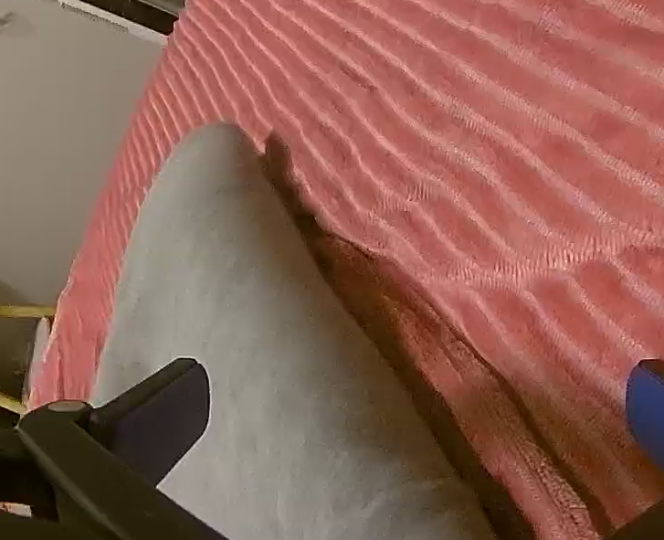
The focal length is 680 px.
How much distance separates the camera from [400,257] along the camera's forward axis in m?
0.217

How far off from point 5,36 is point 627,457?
201.8 centimetres

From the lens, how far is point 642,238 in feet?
0.461

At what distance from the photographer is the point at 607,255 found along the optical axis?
0.486 ft

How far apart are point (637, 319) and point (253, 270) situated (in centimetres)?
13.0

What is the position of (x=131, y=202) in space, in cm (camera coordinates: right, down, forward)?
(-16.1, -5.1, 53.0)

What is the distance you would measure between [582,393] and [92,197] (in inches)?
84.19

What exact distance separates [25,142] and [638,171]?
2090 mm

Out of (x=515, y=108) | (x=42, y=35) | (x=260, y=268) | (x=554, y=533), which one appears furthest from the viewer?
(x=42, y=35)

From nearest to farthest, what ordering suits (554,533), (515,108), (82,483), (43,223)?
(82,483) → (554,533) → (515,108) → (43,223)

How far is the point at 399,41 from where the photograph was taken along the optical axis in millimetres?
248

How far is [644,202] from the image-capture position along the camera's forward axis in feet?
0.466

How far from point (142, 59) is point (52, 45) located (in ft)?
0.905

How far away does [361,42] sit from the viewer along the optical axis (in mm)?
274

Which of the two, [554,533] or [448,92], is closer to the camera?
[554,533]

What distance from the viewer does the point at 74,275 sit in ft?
2.179

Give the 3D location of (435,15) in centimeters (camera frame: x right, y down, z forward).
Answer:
(3.6, -9.0, 23.0)

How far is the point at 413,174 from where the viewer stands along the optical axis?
0.221 metres

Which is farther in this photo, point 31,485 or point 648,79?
point 648,79

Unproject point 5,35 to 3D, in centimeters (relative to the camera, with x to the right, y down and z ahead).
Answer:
(-95.9, -64.3, 173.3)

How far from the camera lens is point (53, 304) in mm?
2282

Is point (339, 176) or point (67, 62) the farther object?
point (67, 62)
